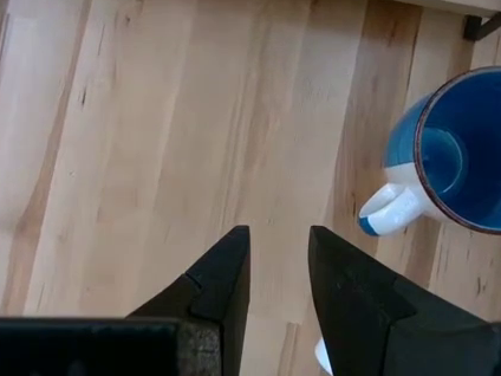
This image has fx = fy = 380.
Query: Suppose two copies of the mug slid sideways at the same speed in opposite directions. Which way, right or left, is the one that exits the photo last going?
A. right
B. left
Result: B. left
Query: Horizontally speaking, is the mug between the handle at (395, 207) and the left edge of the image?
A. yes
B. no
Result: B. no
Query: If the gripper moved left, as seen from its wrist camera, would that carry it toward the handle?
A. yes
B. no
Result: B. no
